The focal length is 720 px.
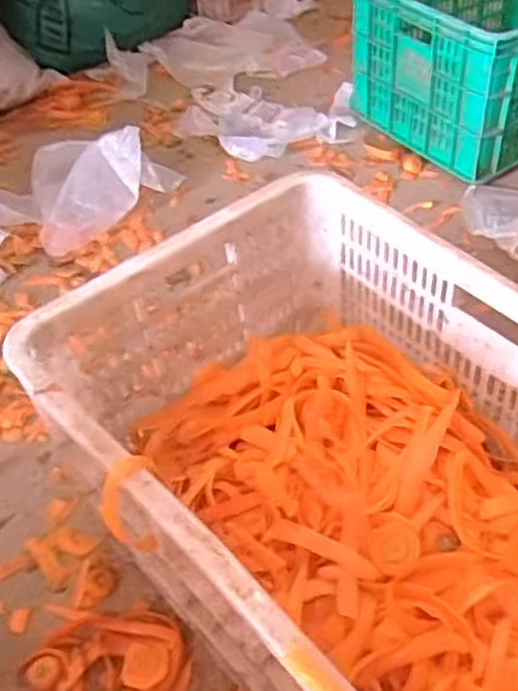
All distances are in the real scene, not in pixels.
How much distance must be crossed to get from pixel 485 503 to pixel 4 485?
20.55 inches

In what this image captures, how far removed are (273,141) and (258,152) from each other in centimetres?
3.9

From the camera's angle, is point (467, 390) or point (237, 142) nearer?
point (467, 390)

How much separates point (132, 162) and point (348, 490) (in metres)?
0.676

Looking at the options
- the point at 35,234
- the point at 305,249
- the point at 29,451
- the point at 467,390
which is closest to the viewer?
the point at 467,390

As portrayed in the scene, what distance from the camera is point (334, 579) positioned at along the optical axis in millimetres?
639

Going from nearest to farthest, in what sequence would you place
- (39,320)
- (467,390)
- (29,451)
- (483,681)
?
(483,681)
(39,320)
(467,390)
(29,451)

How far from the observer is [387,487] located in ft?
2.226

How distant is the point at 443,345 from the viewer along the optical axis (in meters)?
0.728

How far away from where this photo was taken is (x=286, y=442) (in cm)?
72.4

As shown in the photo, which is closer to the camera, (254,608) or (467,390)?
(254,608)

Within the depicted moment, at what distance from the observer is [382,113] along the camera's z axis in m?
1.255

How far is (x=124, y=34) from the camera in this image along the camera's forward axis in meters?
1.459

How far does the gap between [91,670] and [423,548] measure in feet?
1.038

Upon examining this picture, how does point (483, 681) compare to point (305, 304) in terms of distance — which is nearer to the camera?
point (483, 681)

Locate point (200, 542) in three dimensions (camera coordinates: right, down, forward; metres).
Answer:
(-0.034, 0.124, 0.484)

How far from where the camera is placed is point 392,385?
0.745 meters

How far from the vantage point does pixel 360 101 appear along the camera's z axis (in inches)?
50.70

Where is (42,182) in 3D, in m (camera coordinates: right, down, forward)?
(-0.349, -0.274, 1.235)

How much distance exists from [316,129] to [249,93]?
0.685 ft

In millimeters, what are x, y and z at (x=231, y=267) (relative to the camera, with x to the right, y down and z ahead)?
(-24, -82, 743)

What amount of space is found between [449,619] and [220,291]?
1.241 ft

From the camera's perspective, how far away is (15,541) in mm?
809
